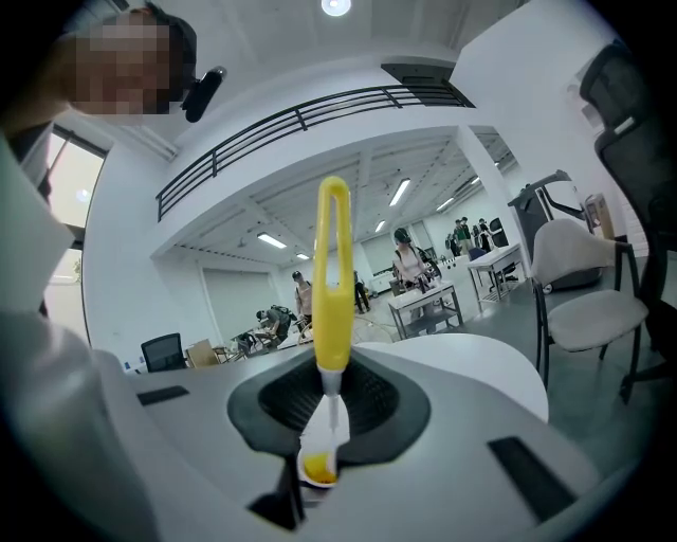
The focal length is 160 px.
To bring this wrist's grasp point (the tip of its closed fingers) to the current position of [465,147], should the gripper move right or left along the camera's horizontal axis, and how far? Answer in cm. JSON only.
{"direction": "right", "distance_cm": 188.1}

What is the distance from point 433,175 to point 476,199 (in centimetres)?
296.8

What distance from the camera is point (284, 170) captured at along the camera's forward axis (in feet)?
5.496

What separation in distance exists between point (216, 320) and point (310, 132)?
3.965 m

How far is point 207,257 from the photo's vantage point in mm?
3216

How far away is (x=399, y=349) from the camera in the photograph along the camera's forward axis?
0.445m

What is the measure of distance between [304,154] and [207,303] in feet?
11.210

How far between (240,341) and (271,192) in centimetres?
279.7

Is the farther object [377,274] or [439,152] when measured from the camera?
[377,274]

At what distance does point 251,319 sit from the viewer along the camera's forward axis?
4275 millimetres

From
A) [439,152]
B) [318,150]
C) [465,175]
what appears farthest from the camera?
[465,175]

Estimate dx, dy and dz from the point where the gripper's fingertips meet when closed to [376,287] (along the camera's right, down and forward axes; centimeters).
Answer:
(127.6, 62.0, 510.4)

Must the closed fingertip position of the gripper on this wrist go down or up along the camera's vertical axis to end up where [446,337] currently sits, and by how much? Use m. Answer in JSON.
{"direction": "down", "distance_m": 0.145}

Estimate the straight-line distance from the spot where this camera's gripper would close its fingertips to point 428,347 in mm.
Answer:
423

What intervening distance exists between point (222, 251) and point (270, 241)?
1.412 metres

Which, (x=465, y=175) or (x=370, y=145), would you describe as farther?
(x=465, y=175)

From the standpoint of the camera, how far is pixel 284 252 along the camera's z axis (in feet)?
16.248

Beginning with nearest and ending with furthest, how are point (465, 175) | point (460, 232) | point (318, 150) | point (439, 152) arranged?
point (318, 150), point (439, 152), point (465, 175), point (460, 232)

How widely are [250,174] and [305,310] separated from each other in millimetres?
2351

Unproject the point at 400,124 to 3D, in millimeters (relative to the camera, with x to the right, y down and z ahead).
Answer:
(802, -1835, 1569)

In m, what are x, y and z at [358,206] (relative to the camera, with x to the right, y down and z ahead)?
(0.486, -1.453, 3.702)

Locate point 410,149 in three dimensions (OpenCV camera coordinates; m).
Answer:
(1.306, -2.100, 2.336)

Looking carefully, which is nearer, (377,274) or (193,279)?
(193,279)

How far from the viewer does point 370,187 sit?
10.852ft

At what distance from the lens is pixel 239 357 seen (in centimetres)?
274.0

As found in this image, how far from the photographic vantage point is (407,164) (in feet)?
9.150

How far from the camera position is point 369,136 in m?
1.583
